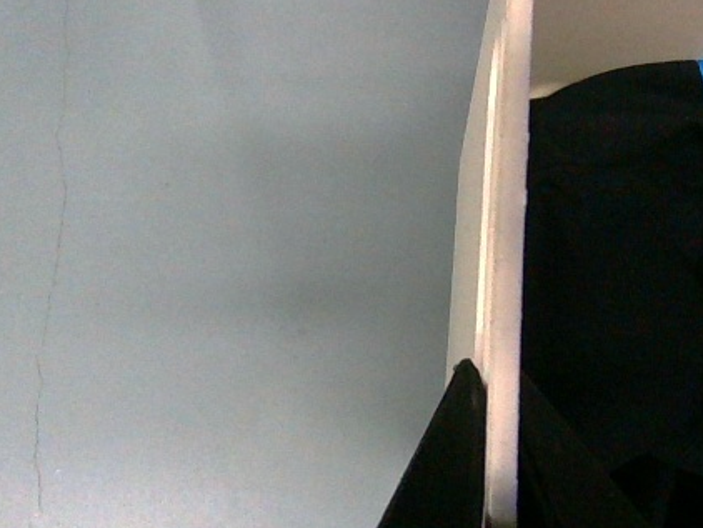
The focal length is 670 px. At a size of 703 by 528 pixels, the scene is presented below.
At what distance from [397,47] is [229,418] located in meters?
0.209

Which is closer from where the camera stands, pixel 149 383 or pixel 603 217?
pixel 603 217

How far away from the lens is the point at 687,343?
0.236 metres

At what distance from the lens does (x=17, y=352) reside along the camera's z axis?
33.4 centimetres

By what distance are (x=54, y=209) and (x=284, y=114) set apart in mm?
125

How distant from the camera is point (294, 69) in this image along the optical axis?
0.356 meters

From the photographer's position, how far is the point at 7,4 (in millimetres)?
378

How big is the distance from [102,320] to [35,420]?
5.4 centimetres

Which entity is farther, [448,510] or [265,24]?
[265,24]

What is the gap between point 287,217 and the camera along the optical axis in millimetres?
338

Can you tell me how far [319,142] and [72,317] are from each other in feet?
0.486

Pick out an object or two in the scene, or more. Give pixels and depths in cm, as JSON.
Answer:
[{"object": "thin hamper wall", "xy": [503, 150], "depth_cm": 7.9}]

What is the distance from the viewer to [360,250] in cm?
33.2

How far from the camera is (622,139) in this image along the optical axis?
0.809 ft

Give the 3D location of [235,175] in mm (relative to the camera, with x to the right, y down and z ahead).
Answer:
(-58, -45, 345)

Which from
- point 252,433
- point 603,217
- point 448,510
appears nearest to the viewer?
point 448,510

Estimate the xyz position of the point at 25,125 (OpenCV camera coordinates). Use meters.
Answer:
(-0.168, -0.072, 0.361)

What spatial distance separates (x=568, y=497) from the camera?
0.068m
